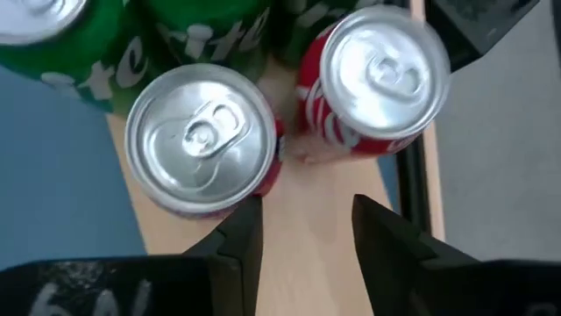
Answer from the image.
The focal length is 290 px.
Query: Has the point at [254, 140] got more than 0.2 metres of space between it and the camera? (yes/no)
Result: no
